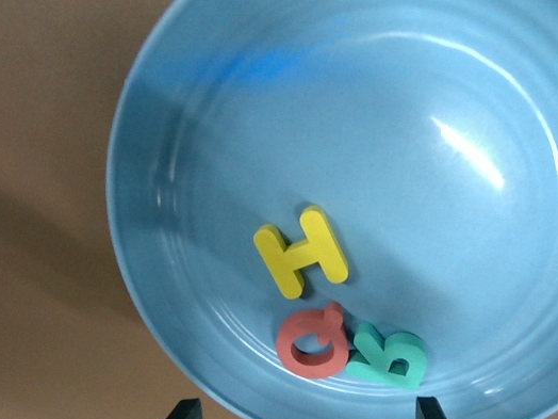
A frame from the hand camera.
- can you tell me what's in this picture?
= a few colorful foam-like letters sit in a round blue dish on a brown surface, seen from above.
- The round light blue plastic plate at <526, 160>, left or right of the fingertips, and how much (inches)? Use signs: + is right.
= +3.1
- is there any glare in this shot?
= yes, a bright white reflection on the right and a blue one near the top
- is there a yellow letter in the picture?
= yes, a yellow h
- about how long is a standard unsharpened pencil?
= it's about 19 centimeters long, or roughly 7.5 inches.
